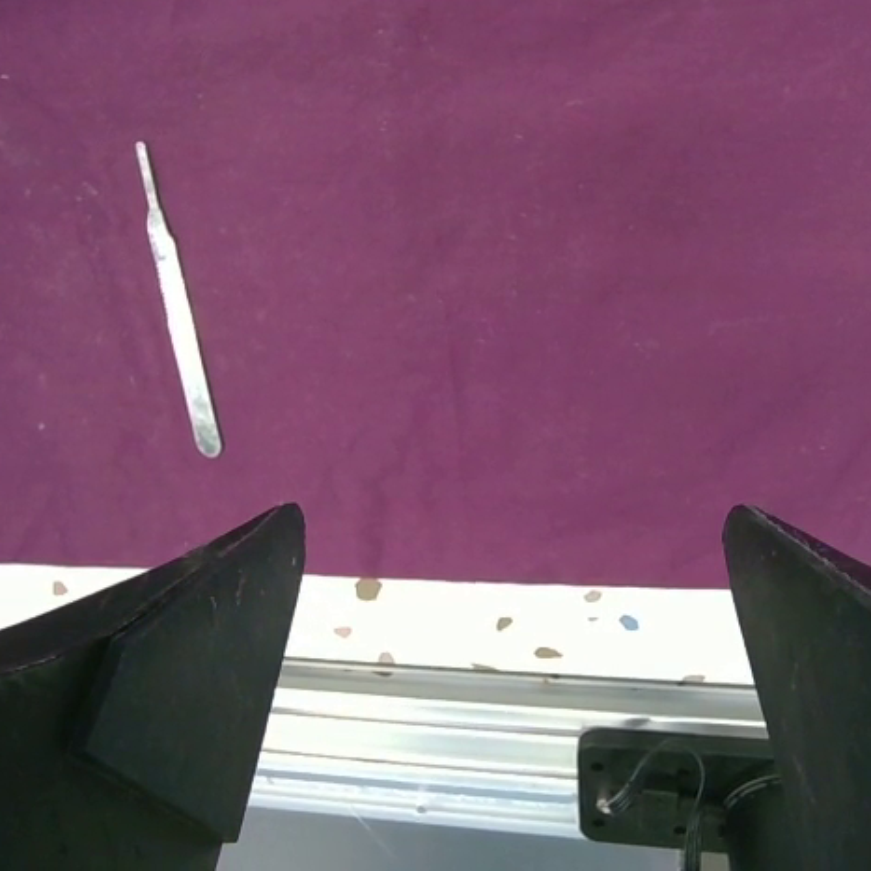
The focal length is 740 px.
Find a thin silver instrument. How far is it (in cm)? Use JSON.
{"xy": [179, 321], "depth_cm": 28.6}
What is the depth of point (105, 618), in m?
0.087
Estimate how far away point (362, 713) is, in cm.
36.9
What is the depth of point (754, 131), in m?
0.227
